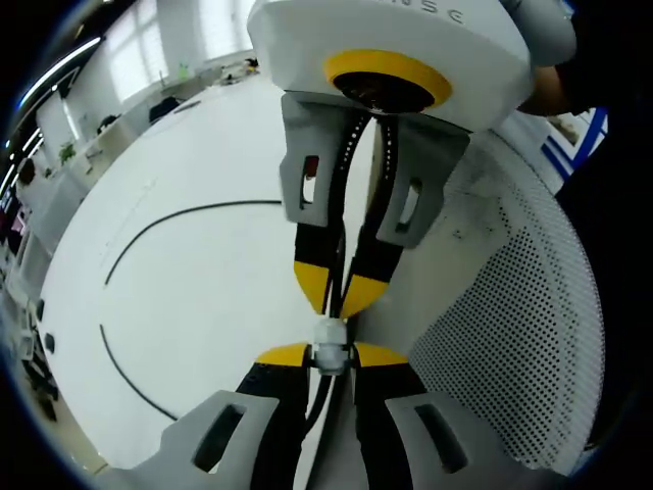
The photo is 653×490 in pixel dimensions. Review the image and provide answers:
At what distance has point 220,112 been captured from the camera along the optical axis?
2.163 ft

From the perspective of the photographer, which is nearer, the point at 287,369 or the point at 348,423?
the point at 287,369

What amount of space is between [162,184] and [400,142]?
1.930 feet

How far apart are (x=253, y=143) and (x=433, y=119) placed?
530 mm

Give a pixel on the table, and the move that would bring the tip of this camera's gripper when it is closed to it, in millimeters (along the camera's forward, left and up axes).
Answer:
(205, 208), offset (248, 243, 131)

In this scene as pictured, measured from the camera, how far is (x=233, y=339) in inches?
9.42

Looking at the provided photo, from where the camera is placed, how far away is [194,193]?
0.39 m

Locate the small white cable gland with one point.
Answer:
(329, 342)

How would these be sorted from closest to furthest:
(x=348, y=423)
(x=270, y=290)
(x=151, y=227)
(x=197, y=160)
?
(x=348, y=423) < (x=270, y=290) < (x=151, y=227) < (x=197, y=160)

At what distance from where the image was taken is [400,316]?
10.17 inches

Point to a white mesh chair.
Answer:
(510, 336)

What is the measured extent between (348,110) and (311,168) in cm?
3.1

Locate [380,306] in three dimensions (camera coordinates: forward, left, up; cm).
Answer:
(26.7, -6.5, -7.8)

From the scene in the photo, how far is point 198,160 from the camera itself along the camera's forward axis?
46.3 cm

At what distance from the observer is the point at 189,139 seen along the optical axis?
1.801 feet

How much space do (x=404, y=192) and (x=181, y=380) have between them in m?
0.33

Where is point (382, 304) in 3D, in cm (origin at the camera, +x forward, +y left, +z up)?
(26.8, -6.8, -7.5)

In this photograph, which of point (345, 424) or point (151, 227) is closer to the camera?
point (345, 424)

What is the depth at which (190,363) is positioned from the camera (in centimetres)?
21.5

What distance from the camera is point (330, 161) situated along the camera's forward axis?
86 mm
